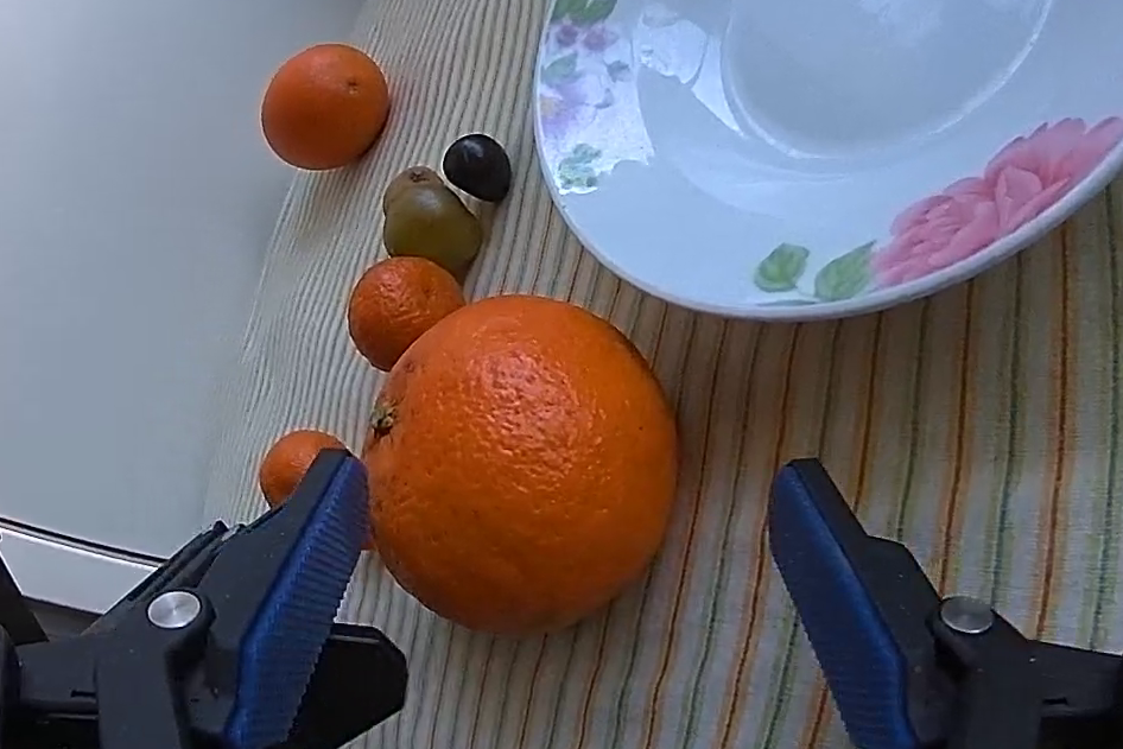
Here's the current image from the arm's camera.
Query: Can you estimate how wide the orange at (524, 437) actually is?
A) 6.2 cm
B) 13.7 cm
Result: A) 6.2 cm
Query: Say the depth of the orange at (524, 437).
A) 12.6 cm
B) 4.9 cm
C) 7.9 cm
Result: A) 12.6 cm
